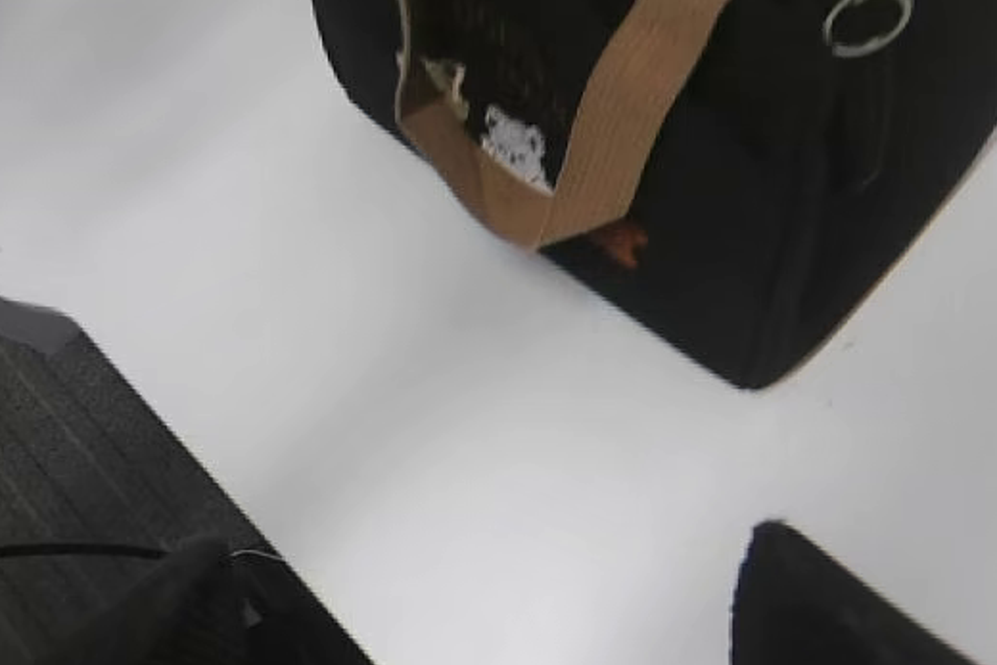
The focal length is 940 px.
[request] The zipper seen at 863,16: does the gripper go up or down in its camera picture to point straight at it? Return JSON.
[reply] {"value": "up"}
[request] Tool tip moves 0.3 m along its heading. Still short of the zipper seen at 863,16 afterwards? Return JSON.
[reply] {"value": false}
